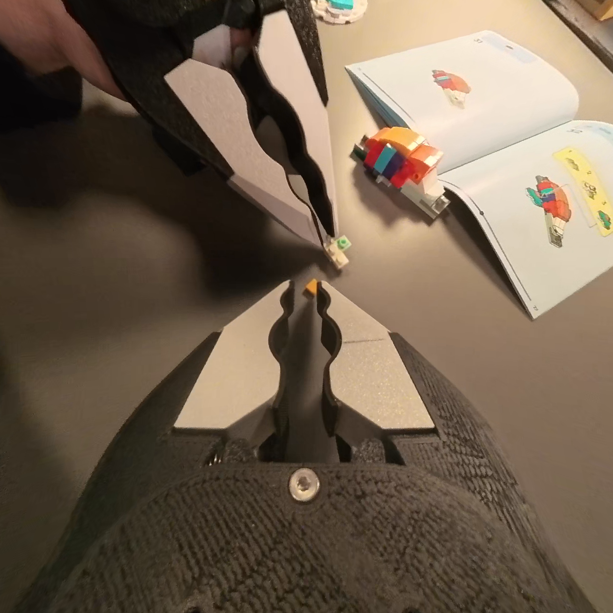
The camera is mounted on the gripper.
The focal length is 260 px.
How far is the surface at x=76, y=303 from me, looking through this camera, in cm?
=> 14.2
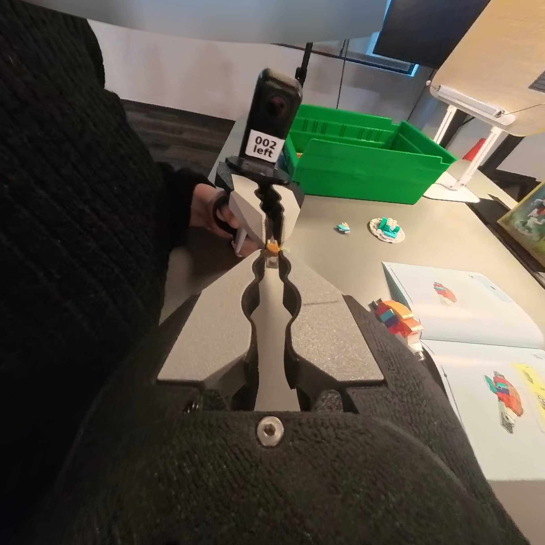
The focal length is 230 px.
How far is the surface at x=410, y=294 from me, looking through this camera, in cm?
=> 30.1
